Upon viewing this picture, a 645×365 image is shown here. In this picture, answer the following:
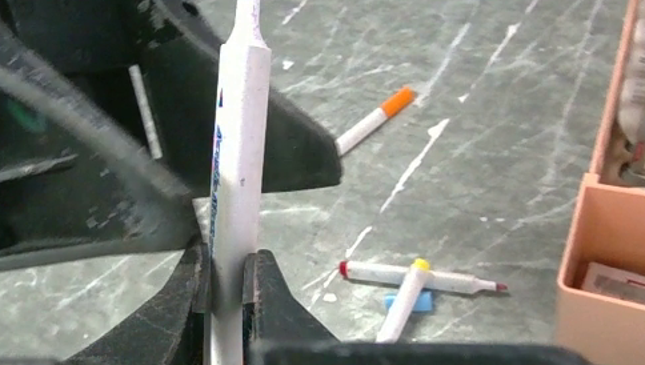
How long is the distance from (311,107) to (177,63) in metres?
0.356

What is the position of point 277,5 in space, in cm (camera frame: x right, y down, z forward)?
(-5.1, -19.6, 64.3)

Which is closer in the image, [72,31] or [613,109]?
[72,31]

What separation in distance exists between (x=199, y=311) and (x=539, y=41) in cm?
47.2

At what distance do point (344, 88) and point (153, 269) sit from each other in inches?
9.27

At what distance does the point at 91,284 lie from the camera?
488 millimetres

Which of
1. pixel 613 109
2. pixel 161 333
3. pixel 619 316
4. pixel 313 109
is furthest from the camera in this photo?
pixel 313 109

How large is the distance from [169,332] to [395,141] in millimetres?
409

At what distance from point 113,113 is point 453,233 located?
287 mm

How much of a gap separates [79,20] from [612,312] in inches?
10.50

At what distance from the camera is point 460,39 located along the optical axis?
53.1 cm

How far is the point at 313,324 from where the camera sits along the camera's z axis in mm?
94

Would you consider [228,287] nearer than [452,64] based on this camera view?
Yes

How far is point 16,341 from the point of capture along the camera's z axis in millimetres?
474

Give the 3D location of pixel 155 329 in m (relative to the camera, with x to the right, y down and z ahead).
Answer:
(-0.026, 0.023, 0.088)

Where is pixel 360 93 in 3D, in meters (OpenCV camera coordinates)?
(0.032, -0.079, 0.527)

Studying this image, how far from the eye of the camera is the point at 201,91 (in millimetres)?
180

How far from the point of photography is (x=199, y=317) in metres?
0.096

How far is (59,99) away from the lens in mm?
129

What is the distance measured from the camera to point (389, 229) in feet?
1.438

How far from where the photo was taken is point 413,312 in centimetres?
39.6

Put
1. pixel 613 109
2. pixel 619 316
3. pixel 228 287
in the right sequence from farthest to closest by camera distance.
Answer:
1. pixel 613 109
2. pixel 619 316
3. pixel 228 287

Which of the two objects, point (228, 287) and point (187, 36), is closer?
point (228, 287)
